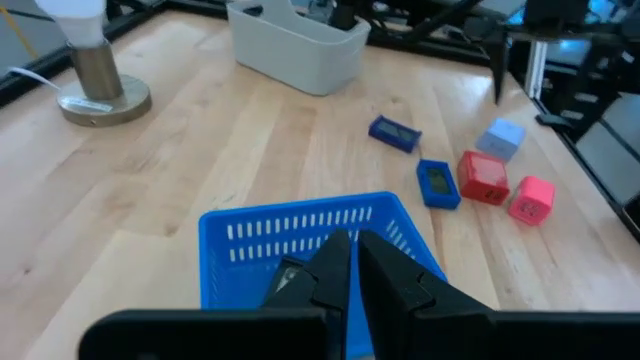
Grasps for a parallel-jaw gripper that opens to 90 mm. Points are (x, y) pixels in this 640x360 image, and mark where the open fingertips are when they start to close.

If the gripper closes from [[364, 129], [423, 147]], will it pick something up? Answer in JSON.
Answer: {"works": true}

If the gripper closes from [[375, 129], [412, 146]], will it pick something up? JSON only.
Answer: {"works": false, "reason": "too_narrow"}

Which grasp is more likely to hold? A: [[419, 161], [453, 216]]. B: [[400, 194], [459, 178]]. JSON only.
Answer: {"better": "A", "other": "blocked"}

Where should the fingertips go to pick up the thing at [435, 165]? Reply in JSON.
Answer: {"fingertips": [[415, 161], [434, 214]]}

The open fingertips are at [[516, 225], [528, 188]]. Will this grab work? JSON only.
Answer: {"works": true}

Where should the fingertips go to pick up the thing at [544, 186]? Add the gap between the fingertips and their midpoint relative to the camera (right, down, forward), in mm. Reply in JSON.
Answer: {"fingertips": [[509, 183], [543, 233]], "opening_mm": 74, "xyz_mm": [224, 25, 356]}

